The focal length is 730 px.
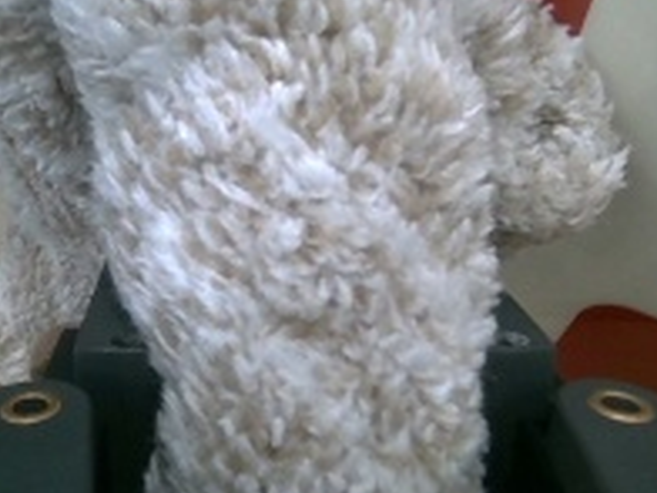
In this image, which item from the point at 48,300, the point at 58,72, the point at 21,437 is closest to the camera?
the point at 21,437

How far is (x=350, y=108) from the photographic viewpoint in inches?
2.83

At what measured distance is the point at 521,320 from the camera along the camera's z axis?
0.086m

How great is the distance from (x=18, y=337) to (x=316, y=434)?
83 millimetres

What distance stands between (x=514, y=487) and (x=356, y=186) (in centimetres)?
3.7

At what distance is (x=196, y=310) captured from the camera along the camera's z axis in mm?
70

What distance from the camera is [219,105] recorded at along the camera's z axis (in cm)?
7.0

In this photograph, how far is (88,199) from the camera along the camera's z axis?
11.2 centimetres

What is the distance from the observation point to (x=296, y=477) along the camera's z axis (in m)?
0.069

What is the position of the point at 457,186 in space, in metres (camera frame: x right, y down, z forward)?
(0.013, -0.006, 0.075)

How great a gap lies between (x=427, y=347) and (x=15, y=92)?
0.060 m

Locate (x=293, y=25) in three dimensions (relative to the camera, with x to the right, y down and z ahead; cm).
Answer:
(-0.4, -2.1, 7.1)

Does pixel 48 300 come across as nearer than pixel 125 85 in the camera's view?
No

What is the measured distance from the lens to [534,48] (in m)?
0.081

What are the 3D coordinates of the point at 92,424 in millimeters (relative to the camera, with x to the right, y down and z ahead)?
(-23, 17, 67)

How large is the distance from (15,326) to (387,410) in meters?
0.087

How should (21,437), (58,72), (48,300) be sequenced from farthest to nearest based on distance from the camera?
(48,300), (58,72), (21,437)

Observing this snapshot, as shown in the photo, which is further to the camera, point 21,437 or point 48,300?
point 48,300

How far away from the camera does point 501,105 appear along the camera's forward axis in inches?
3.26

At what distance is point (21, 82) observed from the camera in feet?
0.290

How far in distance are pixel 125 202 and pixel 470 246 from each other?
36mm

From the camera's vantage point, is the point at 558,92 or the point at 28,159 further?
the point at 28,159
